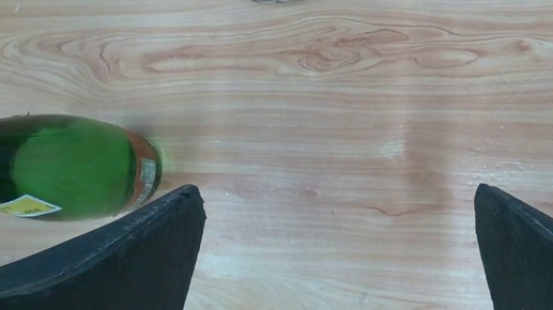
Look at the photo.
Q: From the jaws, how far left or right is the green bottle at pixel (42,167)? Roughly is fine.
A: left by 15 cm
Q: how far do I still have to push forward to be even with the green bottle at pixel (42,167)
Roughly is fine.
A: approximately 6 cm
